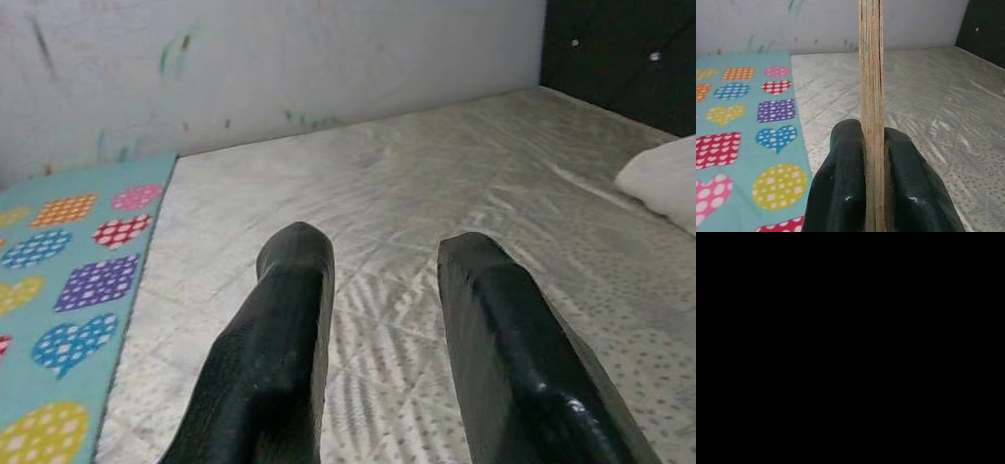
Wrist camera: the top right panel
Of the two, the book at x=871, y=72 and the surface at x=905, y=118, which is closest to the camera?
The book at x=871, y=72.
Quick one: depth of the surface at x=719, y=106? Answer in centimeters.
Approximately 77.3 centimeters.
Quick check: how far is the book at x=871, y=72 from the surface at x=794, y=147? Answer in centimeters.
Approximately 57.8 centimeters.
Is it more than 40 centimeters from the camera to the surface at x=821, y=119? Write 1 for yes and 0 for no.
1
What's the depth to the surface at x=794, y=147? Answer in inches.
Approximately 24.8 inches.
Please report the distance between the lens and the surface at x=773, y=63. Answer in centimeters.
Approximately 109.1 centimeters.
